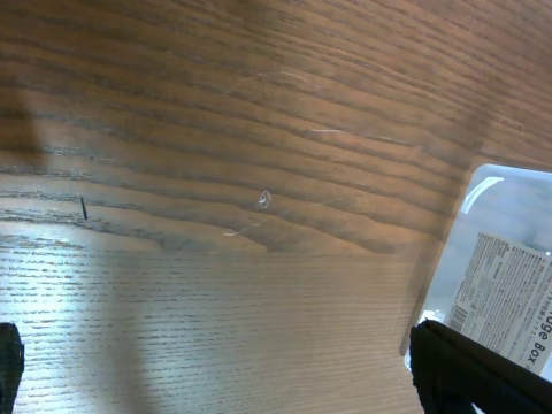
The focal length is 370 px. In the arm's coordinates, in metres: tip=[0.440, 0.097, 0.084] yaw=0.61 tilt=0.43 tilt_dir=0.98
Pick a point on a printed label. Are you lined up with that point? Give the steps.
Printed label: at (520, 291)
Going straight down, the gripper lands at: (152, 222)
Offset right in the picture ≈ 0.192 m
Offset up in the picture ≈ -0.045 m
Picture right, in the arm's axes = (cos(yaw), sin(yaw)) = (cos(0.61), sin(0.61)) = (0.820, 0.573)
Picture up, in the arm's axes = (-sin(yaw), cos(yaw)) = (-0.573, 0.820)
Move = offset right * picture right + offset up * picture up = 0.192 * (0.820, 0.573) + (-0.045) * (-0.573, 0.820) = (0.183, 0.073) m
New position = tip + move = (0.440, 0.097) + (0.183, 0.073) = (0.623, 0.170) m
Length of the move = sqrt(0.183^2 + 0.073^2) = 0.197 m
Lined up (within 0.02 m)? 0.197 >= 0.02, so no
